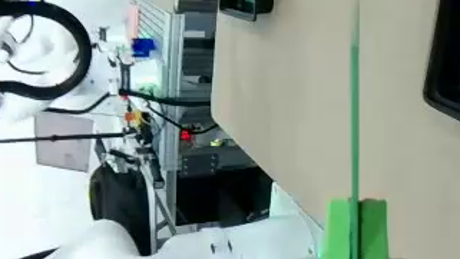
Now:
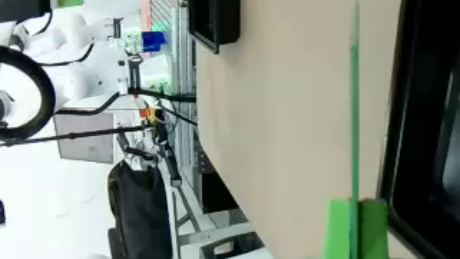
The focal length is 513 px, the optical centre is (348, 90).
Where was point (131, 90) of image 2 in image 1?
[121, 91]
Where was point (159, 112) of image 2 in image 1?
[146, 115]
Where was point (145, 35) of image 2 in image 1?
[134, 41]
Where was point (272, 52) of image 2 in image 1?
[309, 15]
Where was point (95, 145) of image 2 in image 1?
[71, 152]
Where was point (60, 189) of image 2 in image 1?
[35, 195]
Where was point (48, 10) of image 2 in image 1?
out of view
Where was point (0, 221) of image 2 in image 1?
out of view
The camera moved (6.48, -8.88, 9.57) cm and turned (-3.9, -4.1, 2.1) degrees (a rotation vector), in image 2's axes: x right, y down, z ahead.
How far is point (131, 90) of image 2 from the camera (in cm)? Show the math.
Match in image 1: (121, 91)
Lens distortion: too large to triangulate
Estimated depth ≈ 168.2 cm
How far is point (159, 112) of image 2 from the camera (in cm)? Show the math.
Match in image 1: (146, 115)
Lens distortion: too large to triangulate
Estimated depth ≈ 181.8 cm
